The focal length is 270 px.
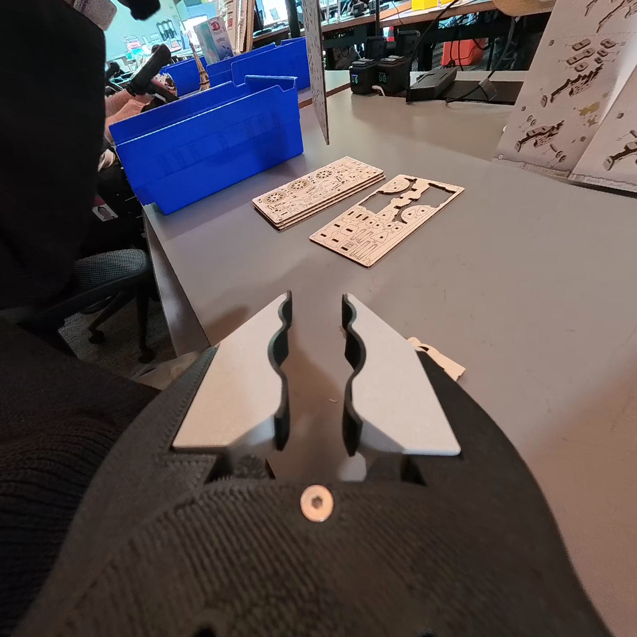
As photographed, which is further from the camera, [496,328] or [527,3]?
[527,3]

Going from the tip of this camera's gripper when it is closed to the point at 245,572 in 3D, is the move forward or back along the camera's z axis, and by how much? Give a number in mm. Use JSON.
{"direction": "back", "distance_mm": 111}

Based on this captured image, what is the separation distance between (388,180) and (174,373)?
0.370m

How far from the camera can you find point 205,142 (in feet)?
1.279

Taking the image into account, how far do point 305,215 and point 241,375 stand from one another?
0.293m

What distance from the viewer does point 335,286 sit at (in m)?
0.249

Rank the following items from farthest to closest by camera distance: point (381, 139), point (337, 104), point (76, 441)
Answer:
1. point (337, 104)
2. point (381, 139)
3. point (76, 441)

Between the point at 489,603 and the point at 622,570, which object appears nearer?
the point at 489,603

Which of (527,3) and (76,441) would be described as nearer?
(76,441)

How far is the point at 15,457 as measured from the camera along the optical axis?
0.465 ft

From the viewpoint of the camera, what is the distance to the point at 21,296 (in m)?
0.264

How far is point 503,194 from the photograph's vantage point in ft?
0.946

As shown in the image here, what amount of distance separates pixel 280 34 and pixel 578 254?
4.603 metres

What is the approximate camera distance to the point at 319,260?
0.911 ft

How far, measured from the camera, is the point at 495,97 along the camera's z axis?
472 mm

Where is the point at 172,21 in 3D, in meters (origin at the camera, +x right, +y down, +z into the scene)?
(-2.225, -4.533, 4.078)

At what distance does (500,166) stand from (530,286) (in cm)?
20.7

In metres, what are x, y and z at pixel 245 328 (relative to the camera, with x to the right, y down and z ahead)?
(-0.029, 0.004, 0.104)

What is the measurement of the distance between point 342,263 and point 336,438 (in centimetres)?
16.6

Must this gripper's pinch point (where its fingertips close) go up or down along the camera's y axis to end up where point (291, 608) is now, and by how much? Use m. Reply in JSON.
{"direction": "down", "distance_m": 0.056}

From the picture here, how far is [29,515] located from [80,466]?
1.16 inches

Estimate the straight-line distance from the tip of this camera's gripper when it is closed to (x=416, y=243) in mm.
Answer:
161

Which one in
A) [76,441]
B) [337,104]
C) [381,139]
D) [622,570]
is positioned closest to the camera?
[622,570]

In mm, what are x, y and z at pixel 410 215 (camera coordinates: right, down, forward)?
(101, -113, 294)

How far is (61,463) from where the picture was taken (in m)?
0.152

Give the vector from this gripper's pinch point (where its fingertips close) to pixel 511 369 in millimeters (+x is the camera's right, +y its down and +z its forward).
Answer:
(122, 47, 16)

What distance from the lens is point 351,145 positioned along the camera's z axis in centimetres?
46.1
